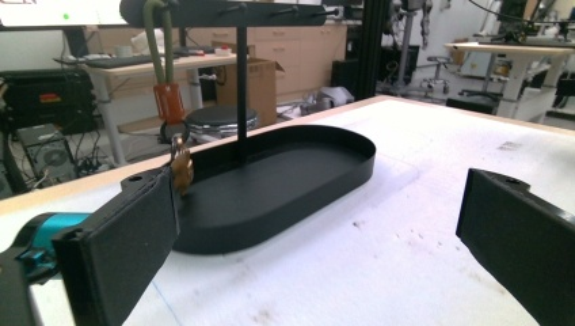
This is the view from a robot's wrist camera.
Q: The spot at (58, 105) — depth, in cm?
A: 216.0
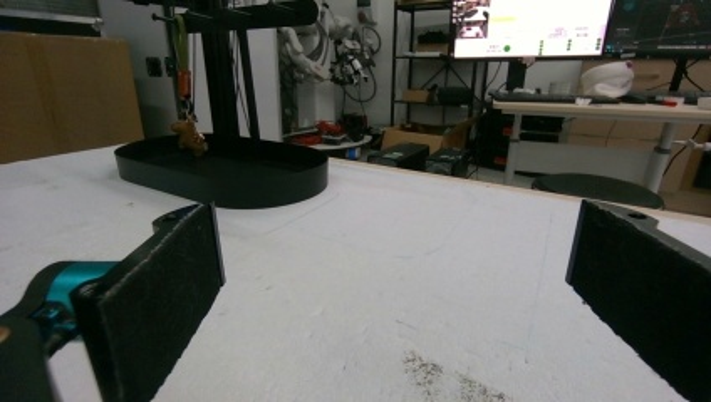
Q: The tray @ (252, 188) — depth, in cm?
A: 34.6
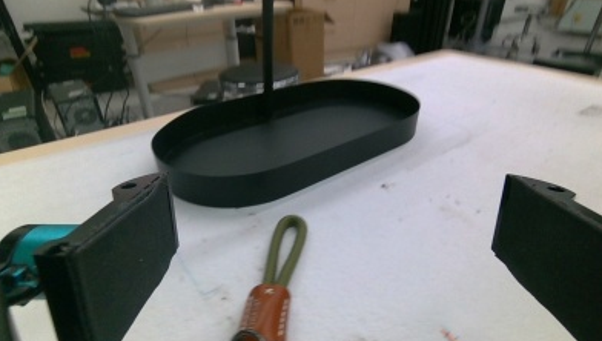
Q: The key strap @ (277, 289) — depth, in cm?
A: 18.3
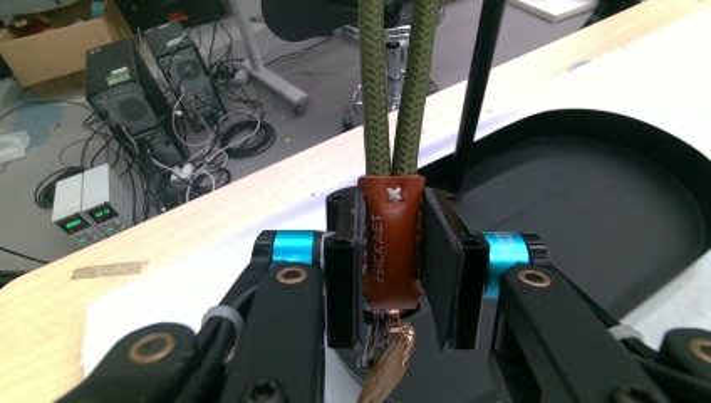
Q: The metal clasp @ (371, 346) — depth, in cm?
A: 10.4
